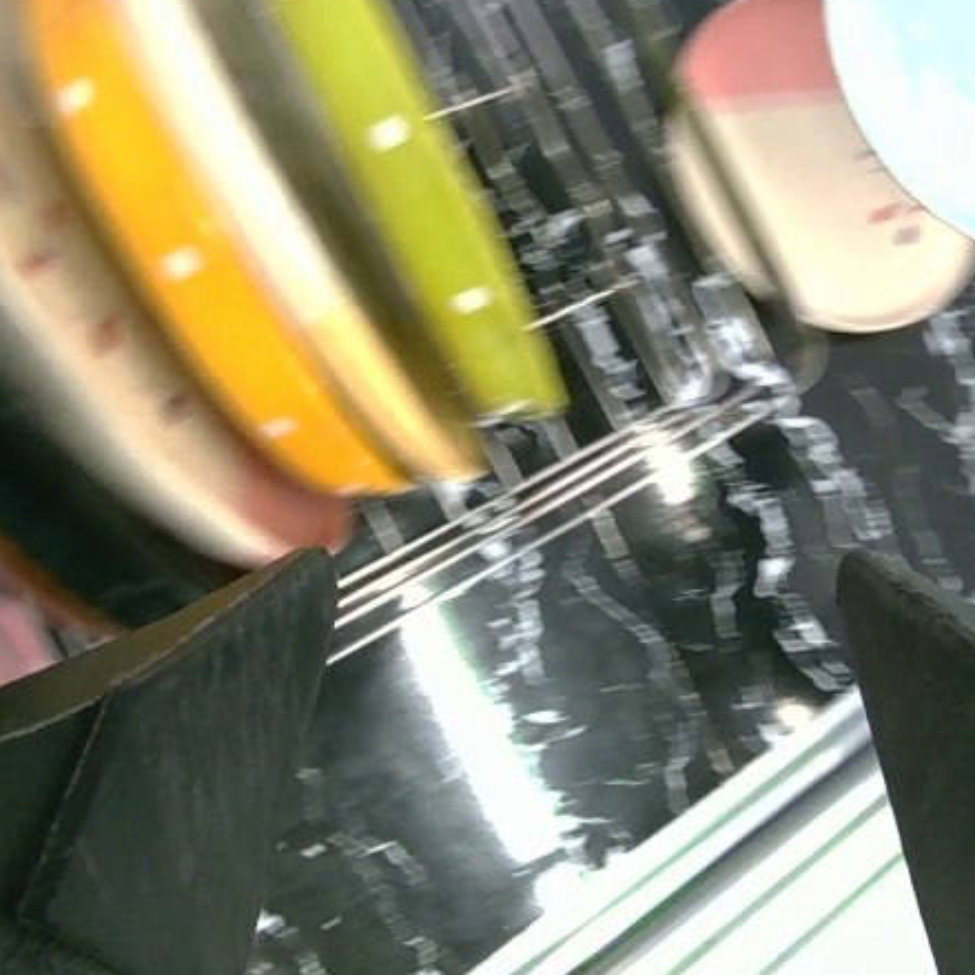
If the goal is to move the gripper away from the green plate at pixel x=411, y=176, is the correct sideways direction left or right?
right
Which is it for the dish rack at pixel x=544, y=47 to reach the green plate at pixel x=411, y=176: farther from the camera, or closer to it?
closer
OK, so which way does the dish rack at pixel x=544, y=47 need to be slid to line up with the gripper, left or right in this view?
right
